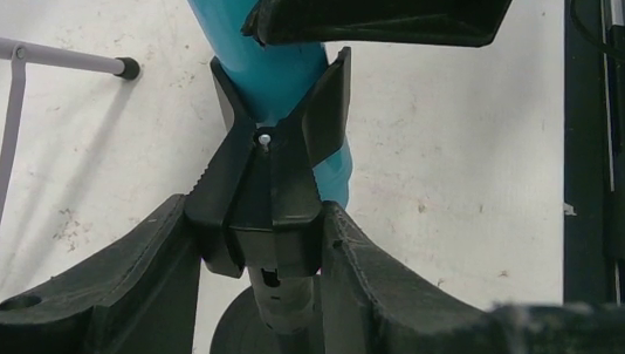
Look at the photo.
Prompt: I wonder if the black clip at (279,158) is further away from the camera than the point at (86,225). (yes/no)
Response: no

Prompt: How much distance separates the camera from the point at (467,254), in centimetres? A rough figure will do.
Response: about 36 centimetres

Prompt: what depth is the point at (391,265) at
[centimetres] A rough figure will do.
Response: about 10 centimetres

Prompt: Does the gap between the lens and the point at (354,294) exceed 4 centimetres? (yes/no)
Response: yes

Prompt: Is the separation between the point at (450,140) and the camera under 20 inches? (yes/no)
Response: yes

